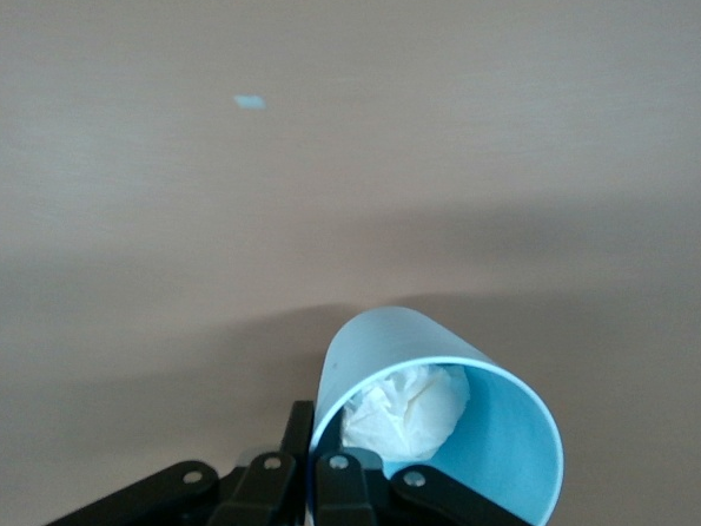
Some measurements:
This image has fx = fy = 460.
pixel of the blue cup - (497,442)
